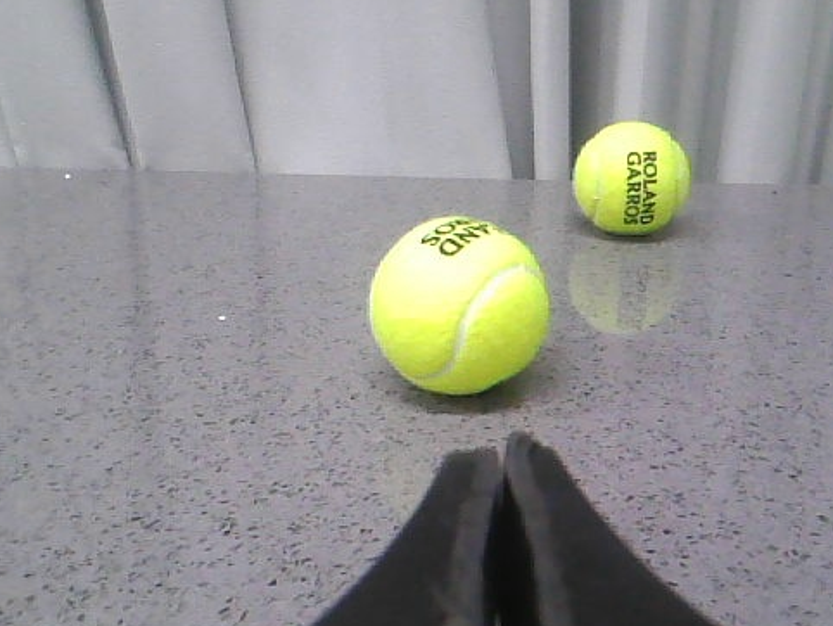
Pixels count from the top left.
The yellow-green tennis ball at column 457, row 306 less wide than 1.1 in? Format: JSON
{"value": false}
